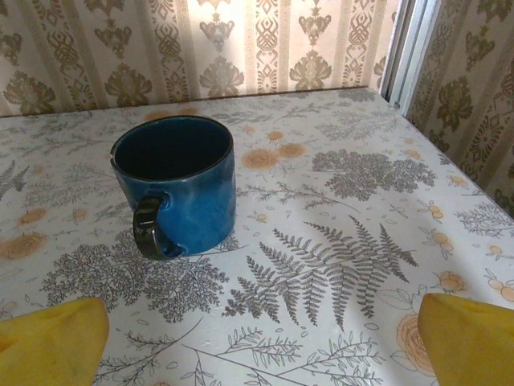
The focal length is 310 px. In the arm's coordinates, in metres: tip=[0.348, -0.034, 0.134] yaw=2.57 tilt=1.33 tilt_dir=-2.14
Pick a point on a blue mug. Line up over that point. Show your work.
Blue mug: at (172, 162)
Going straight down, the gripper lands: below the picture
Offset right in the picture ~ -0.077 m
Offset up in the picture ~ 0.180 m
Picture right, in the arm's axes = (cos(yaw), sin(yaw)) = (cos(2.57), sin(2.57)) = (-0.841, 0.541)
Picture up, in the arm's axes = (-sin(yaw), cos(yaw)) = (-0.541, -0.841)
Move = offset right * picture right + offset up * picture up = -0.077 * (-0.841, 0.541) + 0.180 * (-0.541, -0.841) = (-0.033, -0.193) m
New position = tip + move = (0.348, -0.034) + (-0.033, -0.193) = (0.315, -0.227) m
Distance to move = sqrt((-0.033)**2 + (-0.193)**2) = 0.196 m
Lined up before the move (within 0.02 m)? 0.196 >= 0.02, so no
